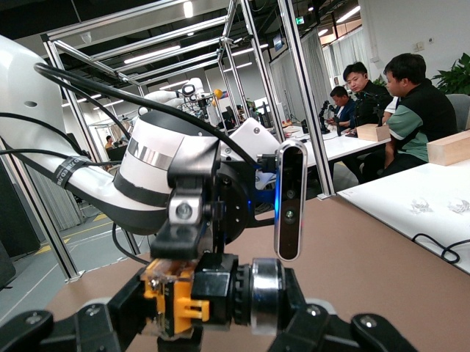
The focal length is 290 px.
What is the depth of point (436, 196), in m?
0.96
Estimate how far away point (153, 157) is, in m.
0.28
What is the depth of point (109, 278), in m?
1.09
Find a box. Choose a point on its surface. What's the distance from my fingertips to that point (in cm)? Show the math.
Where the fingertips would meet: pixel (218, 280), depth ≈ 16.4 cm
Box: pixel (448, 150), depth ≈ 118.6 cm
Ahead = object depth - fingertip depth = 118.6 - 16.4 = 102.2 cm
Right of the fingertips ≈ 90.2 cm
Down from the fingertips ≈ -17.2 cm
Total distance = √(ahead² + right² + down²) = √(102.2² + 90.2² + (-17.2)²) = 137.4 cm
